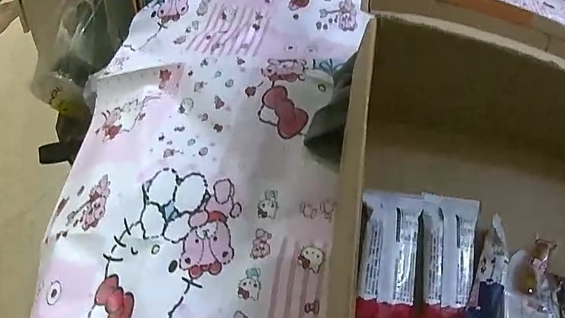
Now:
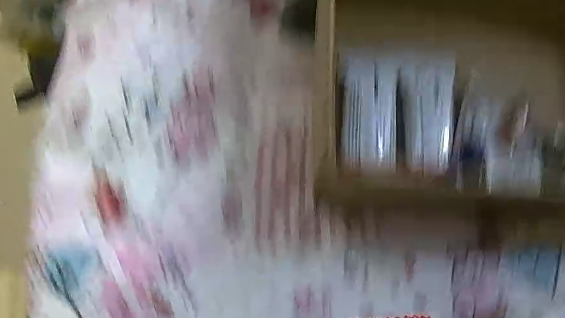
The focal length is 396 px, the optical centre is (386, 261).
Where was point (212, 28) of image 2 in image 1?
[239, 131]
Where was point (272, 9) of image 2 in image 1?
[301, 117]
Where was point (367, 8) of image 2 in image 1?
[397, 132]
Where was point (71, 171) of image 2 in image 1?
[81, 254]
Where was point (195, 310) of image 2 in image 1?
out of view
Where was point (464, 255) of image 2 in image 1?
out of view
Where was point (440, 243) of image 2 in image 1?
out of view
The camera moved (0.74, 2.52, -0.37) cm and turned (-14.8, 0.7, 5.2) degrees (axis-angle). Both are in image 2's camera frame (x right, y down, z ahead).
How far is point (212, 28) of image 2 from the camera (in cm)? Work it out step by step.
In image 1: (239, 131)
Lens distortion: too large to triangulate
Estimated depth ≈ 26.5 cm
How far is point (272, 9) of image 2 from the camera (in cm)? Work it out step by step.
In image 1: (301, 117)
Lens distortion: too large to triangulate
Estimated depth ≈ 28.1 cm
